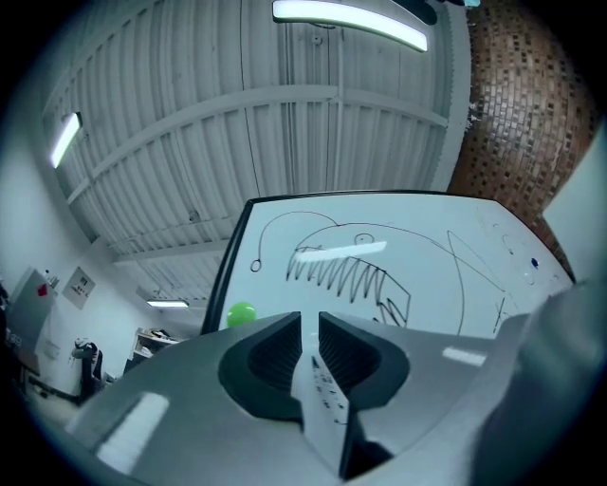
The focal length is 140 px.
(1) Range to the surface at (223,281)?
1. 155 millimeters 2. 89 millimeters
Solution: 1. 155 millimeters
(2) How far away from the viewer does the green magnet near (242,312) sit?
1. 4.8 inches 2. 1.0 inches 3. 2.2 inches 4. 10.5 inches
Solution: 1. 4.8 inches
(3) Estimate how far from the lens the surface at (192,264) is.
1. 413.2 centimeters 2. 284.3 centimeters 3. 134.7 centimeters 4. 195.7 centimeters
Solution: 4. 195.7 centimeters
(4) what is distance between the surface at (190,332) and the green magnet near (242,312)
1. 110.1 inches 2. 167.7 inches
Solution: 2. 167.7 inches
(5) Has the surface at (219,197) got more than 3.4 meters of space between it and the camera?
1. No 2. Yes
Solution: 1. No
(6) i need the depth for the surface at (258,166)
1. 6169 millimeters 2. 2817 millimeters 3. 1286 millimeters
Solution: 3. 1286 millimeters
